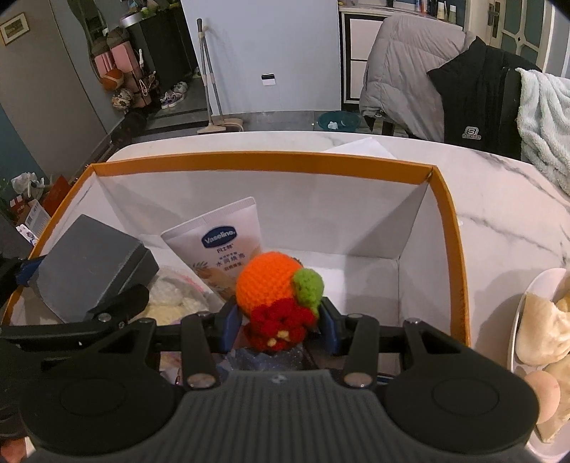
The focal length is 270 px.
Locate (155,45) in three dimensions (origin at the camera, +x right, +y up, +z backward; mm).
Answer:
(-1254, 1924, -1884)

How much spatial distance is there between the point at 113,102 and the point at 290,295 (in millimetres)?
2665

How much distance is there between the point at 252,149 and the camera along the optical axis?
1.159ft

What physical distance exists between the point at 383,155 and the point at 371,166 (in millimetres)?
196

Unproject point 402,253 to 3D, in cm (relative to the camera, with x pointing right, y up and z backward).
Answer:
(10.5, -1.1, -21.7)

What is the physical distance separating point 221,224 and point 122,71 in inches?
105.79

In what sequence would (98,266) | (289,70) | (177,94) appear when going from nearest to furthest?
(98,266)
(289,70)
(177,94)

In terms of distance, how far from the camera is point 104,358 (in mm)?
56

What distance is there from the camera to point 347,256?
238 millimetres

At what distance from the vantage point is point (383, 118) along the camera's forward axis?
66.3cm

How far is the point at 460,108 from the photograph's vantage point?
0.475 m

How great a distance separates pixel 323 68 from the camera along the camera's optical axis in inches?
54.08

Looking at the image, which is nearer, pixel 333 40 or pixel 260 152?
pixel 260 152

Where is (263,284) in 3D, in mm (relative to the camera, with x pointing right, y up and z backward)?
(-8, -20, -117)

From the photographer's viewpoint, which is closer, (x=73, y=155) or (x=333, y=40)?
(x=333, y=40)

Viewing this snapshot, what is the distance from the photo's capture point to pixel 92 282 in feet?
0.400

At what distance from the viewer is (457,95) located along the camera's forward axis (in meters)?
0.460

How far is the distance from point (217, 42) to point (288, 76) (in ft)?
1.631

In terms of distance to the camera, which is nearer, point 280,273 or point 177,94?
point 280,273

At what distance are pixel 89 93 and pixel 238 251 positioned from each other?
2.557 m

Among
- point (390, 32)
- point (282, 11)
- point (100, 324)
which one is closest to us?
point (100, 324)

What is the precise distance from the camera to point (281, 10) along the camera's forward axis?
1.072 meters

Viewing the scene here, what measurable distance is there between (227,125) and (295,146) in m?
1.473
